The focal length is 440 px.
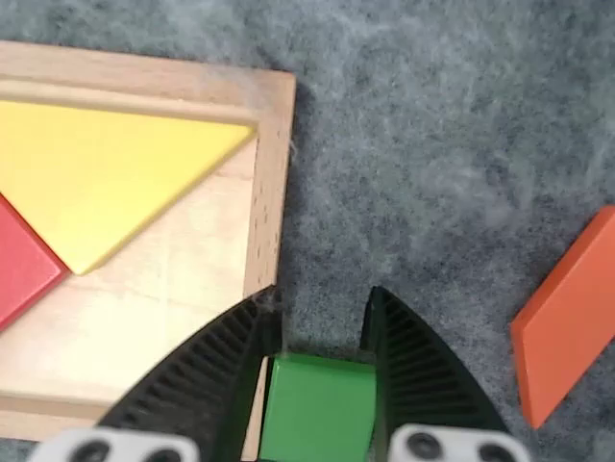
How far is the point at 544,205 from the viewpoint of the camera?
0.138m

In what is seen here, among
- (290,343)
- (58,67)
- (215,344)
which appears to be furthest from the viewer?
(290,343)

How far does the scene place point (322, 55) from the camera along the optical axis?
0.132 meters

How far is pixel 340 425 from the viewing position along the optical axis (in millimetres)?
141

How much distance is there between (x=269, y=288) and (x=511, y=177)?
83mm

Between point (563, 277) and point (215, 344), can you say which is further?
point (563, 277)

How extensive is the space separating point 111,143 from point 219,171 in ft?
0.104

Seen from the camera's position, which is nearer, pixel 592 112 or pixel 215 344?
pixel 215 344

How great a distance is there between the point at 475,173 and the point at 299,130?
0.186ft

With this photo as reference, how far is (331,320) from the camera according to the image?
0.146m

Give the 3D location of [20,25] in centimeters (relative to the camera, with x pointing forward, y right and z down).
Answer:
(13.2, -8.6, -6.1)

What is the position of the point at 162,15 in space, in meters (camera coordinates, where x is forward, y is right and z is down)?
(0.131, -0.042, -0.063)

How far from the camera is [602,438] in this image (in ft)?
0.492

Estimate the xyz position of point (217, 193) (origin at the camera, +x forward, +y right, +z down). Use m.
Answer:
(0.137, -0.027, -0.010)

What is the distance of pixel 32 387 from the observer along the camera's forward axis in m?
0.147

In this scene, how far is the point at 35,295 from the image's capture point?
13.5 cm

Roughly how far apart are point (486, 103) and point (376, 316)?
0.073 metres

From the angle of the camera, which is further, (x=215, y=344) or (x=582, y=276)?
(x=582, y=276)

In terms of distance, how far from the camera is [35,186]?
0.130 meters

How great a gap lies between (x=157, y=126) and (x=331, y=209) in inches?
2.29

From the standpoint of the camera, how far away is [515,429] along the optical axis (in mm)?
150

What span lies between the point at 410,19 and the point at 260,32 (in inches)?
1.76

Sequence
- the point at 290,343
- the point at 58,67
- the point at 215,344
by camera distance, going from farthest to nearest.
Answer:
the point at 290,343, the point at 58,67, the point at 215,344
